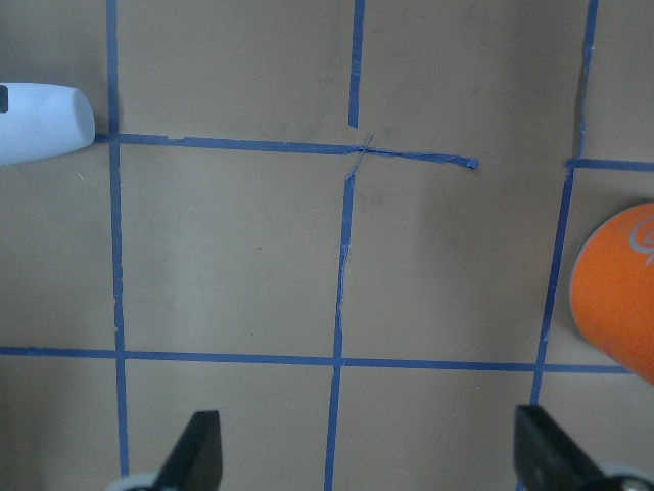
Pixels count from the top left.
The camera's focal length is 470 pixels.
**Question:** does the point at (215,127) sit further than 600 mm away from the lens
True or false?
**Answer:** False.

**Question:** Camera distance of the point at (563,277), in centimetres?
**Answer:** Maybe 53.3 cm.

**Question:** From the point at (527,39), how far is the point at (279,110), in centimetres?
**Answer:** About 26.3 cm apart.

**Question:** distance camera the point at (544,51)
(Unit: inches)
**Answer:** That's 19.1 in.

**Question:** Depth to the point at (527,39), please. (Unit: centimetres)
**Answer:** Approximately 48.1 cm.

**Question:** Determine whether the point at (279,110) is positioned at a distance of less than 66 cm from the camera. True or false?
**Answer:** True.

